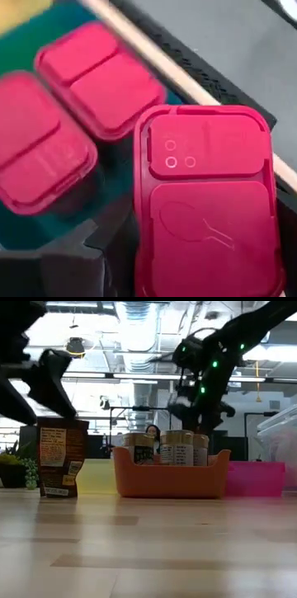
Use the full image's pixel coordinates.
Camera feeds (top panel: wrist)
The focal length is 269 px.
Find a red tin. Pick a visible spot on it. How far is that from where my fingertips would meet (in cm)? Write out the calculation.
Where the fingertips would meet: at (204, 195), depth ≈ 10.9 cm
Red tin: at (205, 209), depth ≈ 8.2 cm
Ahead = object depth − fingertip depth = 8.2 − 10.9 = -2.7 cm
Right of the fingertips ≈ -0.2 cm
Down from the fingertips ≈ 0.0 cm
Distance = √(ahead² + right² + down²) = √((-2.7)² + (-0.2)² + 0.0²) = 2.7 cm
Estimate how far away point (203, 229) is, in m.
0.081
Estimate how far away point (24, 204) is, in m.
0.126
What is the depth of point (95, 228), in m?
0.069
